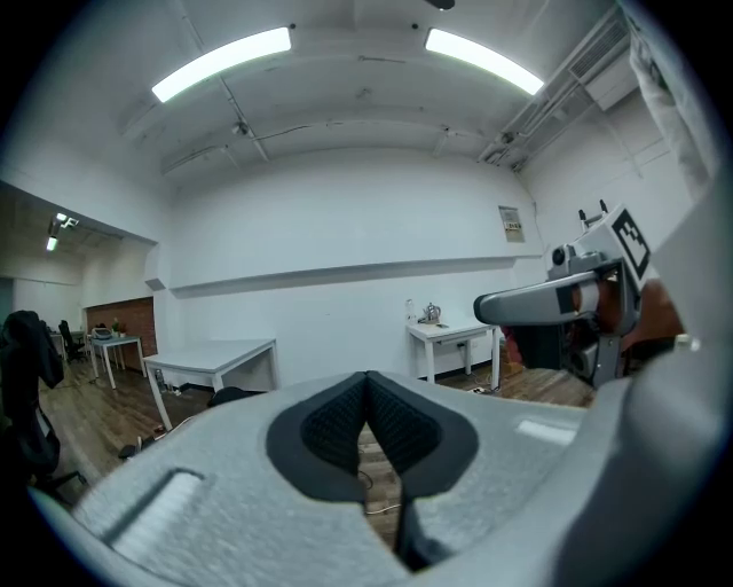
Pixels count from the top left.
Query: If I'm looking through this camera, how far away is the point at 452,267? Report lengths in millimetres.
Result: 2074 millimetres
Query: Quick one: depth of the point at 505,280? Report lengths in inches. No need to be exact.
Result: 83 inches
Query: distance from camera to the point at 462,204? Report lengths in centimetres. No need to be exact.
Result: 200 centimetres
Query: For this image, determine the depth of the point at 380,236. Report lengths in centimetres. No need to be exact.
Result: 189 centimetres
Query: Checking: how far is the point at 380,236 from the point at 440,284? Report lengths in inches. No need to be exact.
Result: 37 inches
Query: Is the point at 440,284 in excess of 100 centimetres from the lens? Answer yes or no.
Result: Yes
